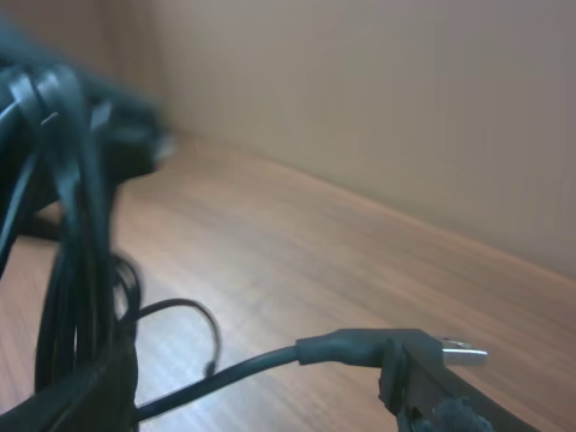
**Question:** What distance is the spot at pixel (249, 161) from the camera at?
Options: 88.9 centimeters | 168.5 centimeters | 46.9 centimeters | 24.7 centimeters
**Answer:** 88.9 centimeters

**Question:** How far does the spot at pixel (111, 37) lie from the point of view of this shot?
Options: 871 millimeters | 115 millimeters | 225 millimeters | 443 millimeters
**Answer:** 871 millimeters

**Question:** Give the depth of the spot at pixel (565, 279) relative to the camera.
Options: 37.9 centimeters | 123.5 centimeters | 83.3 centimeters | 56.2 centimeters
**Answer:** 56.2 centimeters

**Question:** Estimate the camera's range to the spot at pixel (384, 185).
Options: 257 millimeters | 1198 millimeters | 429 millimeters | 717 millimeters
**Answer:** 717 millimeters

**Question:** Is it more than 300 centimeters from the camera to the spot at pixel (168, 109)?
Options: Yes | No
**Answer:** No

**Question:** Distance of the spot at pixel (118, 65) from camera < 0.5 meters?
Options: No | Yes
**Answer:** No

